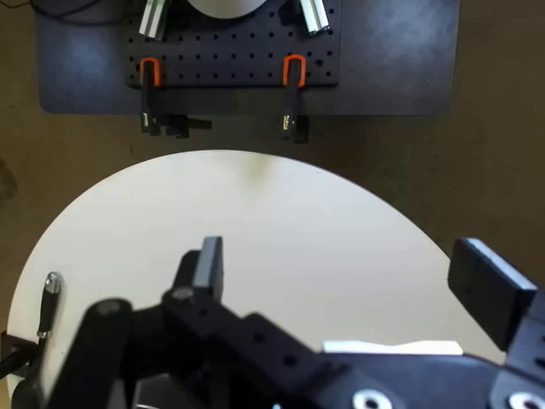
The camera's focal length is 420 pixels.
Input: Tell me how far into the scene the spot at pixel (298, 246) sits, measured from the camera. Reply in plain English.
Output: About 65.1 centimeters.
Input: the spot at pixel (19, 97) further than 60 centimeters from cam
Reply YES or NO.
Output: YES
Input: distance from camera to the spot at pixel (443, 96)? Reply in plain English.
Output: Somewhere near 56.5 centimeters.
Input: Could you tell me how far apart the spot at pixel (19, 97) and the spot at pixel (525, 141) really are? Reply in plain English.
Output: roughly 171.5 centimeters
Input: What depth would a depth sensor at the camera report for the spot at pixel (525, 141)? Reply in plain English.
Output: 117.6 centimeters from the camera.
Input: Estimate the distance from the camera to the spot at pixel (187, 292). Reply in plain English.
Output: About 11.2 centimeters from the camera.
